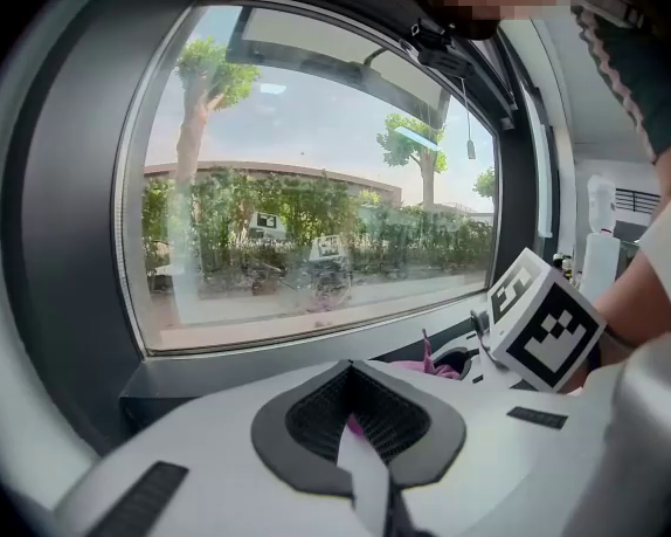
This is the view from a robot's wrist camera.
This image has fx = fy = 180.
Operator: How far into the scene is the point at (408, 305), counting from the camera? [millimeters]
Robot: 346 mm
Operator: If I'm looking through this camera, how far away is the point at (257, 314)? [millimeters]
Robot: 232 mm
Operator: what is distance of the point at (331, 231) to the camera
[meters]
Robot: 0.257 m
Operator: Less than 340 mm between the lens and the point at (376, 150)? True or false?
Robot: true
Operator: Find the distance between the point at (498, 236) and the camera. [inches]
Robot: 18.1 in
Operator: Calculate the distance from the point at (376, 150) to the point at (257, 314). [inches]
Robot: 12.4 in
